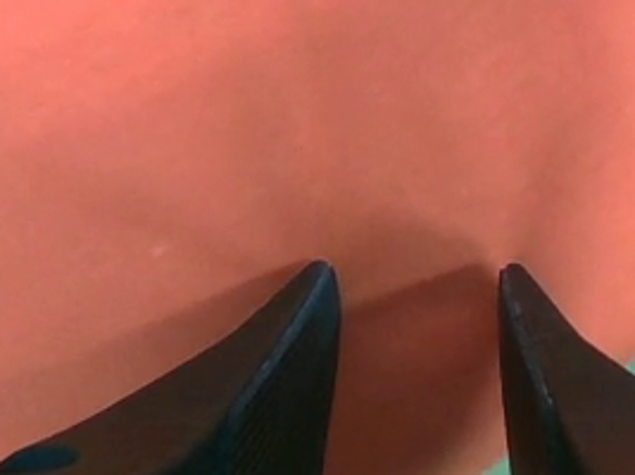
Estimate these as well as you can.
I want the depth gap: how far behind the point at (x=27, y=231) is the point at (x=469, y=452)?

About 1.0 inches

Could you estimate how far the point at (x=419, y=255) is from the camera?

About 6.2 inches

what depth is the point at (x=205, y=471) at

About 3.1 inches

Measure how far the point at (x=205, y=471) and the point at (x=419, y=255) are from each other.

About 3.3 inches

